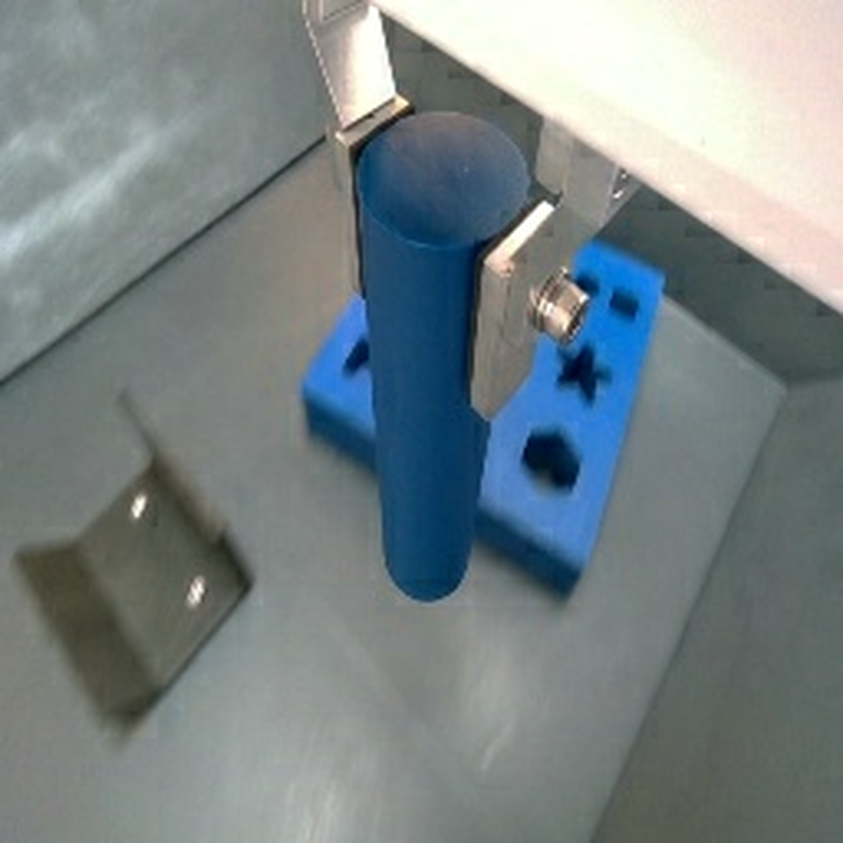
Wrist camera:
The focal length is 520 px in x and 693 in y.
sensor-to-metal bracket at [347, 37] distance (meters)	0.118
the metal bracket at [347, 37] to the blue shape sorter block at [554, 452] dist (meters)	0.314
